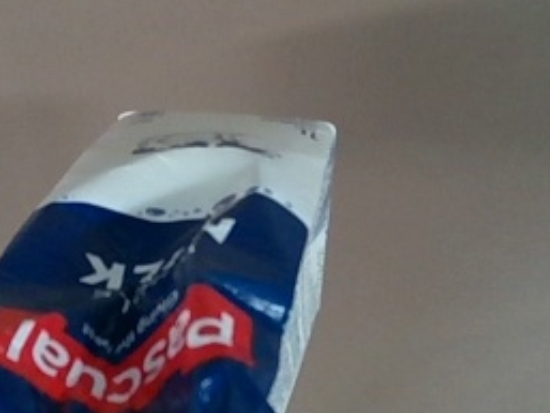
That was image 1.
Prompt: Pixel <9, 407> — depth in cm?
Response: Approx. 11.4 cm

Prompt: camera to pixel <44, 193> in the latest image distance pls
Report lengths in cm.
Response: Approx. 49.4 cm

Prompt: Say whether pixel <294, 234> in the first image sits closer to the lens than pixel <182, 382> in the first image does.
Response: No

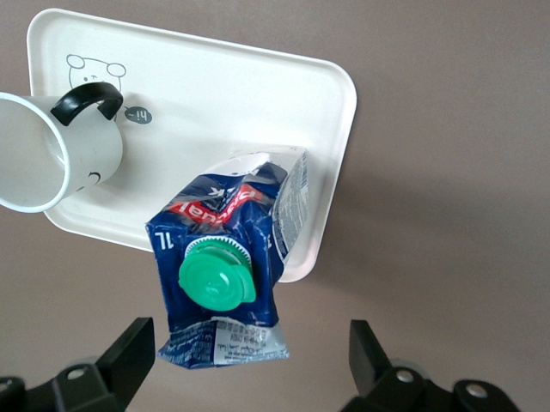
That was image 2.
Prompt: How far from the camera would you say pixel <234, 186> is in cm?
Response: Approx. 19.3 cm

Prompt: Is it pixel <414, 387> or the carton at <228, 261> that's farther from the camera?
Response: The carton at <228, 261>

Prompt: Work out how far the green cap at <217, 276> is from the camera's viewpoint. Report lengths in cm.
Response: Approx. 13.4 cm

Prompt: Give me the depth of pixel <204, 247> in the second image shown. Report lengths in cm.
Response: Approx. 13.6 cm

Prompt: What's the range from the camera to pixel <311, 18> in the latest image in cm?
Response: Approx. 27.8 cm

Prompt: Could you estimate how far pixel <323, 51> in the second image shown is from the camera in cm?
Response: Approx. 28.5 cm

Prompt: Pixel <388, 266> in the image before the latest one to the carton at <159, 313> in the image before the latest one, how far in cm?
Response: Approx. 43.4 cm

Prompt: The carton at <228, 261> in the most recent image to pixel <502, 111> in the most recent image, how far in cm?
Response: Approx. 28.1 cm

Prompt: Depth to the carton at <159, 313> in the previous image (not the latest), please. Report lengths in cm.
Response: Approx. 13.7 cm

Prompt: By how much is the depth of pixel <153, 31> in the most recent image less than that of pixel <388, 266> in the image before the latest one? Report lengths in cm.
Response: 26.9 cm

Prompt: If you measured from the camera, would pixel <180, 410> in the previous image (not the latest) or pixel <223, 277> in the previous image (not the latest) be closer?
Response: Pixel <180, 410> in the previous image (not the latest)

